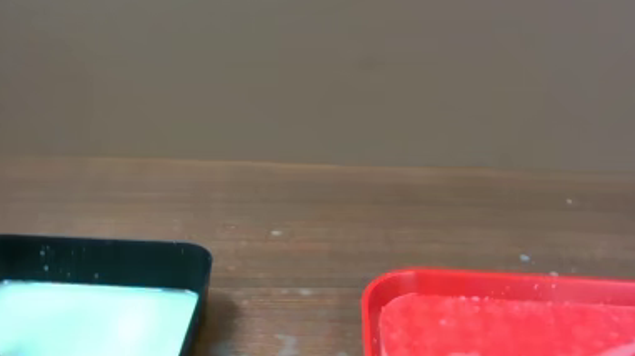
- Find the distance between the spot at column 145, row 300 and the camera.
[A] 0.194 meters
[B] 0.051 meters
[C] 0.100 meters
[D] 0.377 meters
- [D]
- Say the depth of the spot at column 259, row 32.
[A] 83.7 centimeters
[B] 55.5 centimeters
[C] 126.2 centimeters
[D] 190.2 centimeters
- [B]
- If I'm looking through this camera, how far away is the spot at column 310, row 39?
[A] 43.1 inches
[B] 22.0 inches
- [B]
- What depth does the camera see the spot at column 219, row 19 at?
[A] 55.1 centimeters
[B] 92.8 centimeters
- [A]
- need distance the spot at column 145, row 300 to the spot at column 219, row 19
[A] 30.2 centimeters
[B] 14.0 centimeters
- [A]
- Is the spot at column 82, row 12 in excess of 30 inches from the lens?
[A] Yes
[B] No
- [B]
